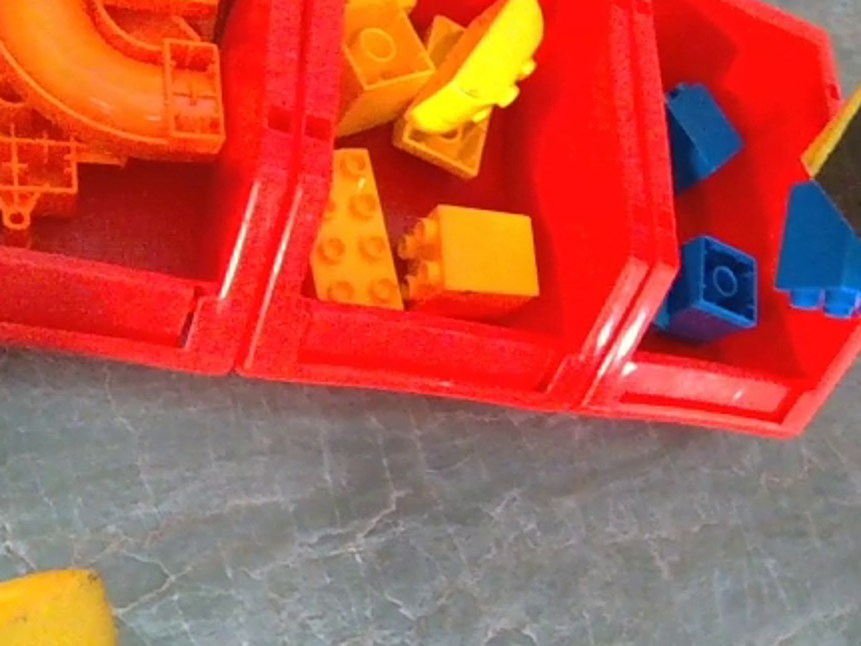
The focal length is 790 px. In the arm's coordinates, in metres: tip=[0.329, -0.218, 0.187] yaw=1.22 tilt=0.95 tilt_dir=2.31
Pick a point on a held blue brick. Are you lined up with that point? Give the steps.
Held blue brick: at (838, 255)
Where the gripper would land if lowered straight down: (185, 607)
Gap right in the image ≈ 0.165 m
Gap up in the image ≈ 0.104 m
Image right, in the arm's axes = (cos(yaw), sin(yaw)) = (cos(1.22), sin(1.22)) = (0.344, 0.939)
Image up, in the arm's axes = (-sin(yaw), cos(yaw)) = (-0.939, 0.344)
Move = gap right · image right + gap up · image up = 0.165 · (0.344, 0.939) + 0.104 · (-0.939, 0.344) = (-0.041, 0.191) m
Goal = tip + move = (0.329, -0.218) + (-0.041, 0.191) = (0.288, -0.027) m
Length of the move = √((-0.041)² + 0.191²) = 0.195 m
Lined up (within 0.02 m)? 0.195 ≥ 0.02, so no
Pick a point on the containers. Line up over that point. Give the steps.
Containers: at (408, 359)
Where the gripper would land if lowered straight down: (185, 607)
Gap right in the image ≈ 0.053 m
Gap up in the image ≈ 0.075 m
Image right, in the arm's axes = (cos(yaw), sin(yaw)) = (cos(1.22), sin(1.22)) = (0.344, 0.939)
Image up, in the arm's axes = (-sin(yaw), cos(yaw)) = (-0.939, 0.344)
Move = gap right · image right + gap up · image up = 0.053 · (0.344, 0.939) + 0.075 · (-0.939, 0.344) = (-0.052, 0.076) m
Goal = tip + move = (0.329, -0.218) + (-0.052, 0.076) = (0.277, -0.142) m
Length of the move = √((-0.052)² + 0.076²) = 0.092 m
Lined up before the move (within 0.02 m)? 0.092 ≥ 0.02, so no
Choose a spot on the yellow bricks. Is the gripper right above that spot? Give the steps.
Yellow bricks: at (432, 143)
Where the gripper would land if lowered straight down: (185, 607)
Gap right in the image ≈ 0.066 m
Gap up in the image ≈ 0.166 m
Image right, in the arm's axes = (cos(yaw), sin(yaw)) = (cos(1.22), sin(1.22)) = (0.344, 0.939)
Image up, in the arm's axes = (-sin(yaw), cos(yaw)) = (-0.939, 0.344)
Move = gap right · image right + gap up · image up = 0.066 · (0.344, 0.939) + 0.166 · (-0.939, 0.344) = (-0.133, 0.119) m
Goal = tip + move = (0.329, -0.218) + (-0.133, 0.119) = (0.196, -0.099) m
Length of the move = √((-0.133)² + 0.119²) = 0.178 m
Lined up (within 0.02 m)? 0.178 ≥ 0.02, so no
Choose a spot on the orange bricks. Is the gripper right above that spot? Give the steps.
Orange bricks: at (72, 25)
Where the gripper would land if lowered straight down: (185, 607)
Gap right in the image ≈ -0.059 m
Gap up in the image ≈ 0.157 m
Image right, in the arm's axes = (cos(yaw), sin(yaw)) = (cos(1.22), sin(1.22)) = (0.344, 0.939)
Image up, in the arm's axes = (-sin(yaw), cos(yaw)) = (-0.939, 0.344)
Move = gap right · image right + gap up · image up = -0.059 · (0.344, 0.939) + 0.157 · (-0.939, 0.344) = (-0.168, -0.001) m
Goal = tip + move = (0.329, -0.218) + (-0.168, -0.001) = (0.161, -0.219) m
Length of the move = √((-0.168)² + (-0.001)²) = 0.168 m
Lined up (within 0.02 m)? 0.168 ≥ 0.02, so no
